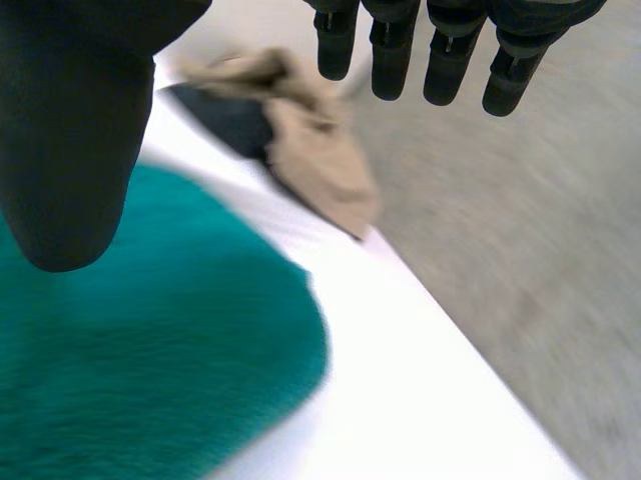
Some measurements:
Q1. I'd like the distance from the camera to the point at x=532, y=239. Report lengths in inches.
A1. Close to 25.1 in.

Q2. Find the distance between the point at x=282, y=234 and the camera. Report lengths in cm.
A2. 42.6 cm, roughly.

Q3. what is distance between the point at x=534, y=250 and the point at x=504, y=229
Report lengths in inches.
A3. I'd say 2.3 in.

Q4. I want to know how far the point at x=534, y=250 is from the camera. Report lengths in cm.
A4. 63.1 cm.

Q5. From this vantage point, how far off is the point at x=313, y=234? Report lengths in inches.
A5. Roughly 19.3 in from the viewpoint.

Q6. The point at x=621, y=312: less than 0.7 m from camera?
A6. yes

